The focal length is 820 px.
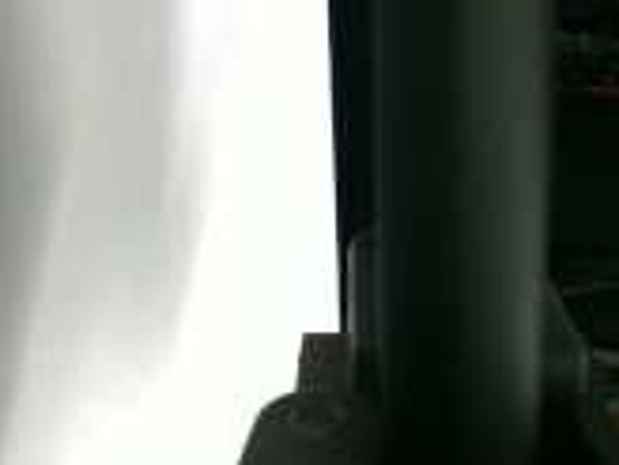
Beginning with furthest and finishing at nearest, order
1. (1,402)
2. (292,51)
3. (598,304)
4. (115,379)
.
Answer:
(598,304) → (292,51) → (115,379) → (1,402)

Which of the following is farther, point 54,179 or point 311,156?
point 311,156

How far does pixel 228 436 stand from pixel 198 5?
0.322 feet

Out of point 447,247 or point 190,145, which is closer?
point 447,247

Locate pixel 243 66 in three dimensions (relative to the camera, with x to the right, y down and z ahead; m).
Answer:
(-0.014, -0.037, 0.186)

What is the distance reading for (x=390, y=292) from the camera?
0.214 ft

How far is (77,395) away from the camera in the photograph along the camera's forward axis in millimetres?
148

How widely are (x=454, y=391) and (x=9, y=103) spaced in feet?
0.303

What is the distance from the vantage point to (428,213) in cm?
6.1

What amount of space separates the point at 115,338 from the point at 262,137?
0.210 ft

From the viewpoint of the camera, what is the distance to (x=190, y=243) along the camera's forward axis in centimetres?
17.5

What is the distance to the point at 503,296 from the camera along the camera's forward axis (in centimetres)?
6.2

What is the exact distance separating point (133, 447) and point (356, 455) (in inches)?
4.08

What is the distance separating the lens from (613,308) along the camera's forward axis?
71.25 inches

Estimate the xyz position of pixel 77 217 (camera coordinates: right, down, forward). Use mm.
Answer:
(-40, -3, 144)

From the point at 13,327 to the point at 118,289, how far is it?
2.5cm

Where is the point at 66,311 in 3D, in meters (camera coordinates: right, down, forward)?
(-0.041, 0.014, 0.143)

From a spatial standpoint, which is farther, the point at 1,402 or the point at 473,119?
the point at 1,402

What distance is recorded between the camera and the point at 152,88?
0.159 m

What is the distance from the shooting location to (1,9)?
0.126m

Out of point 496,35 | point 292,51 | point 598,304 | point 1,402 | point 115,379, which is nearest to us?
point 496,35

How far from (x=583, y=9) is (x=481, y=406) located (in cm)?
164.5

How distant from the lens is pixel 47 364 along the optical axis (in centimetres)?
14.1
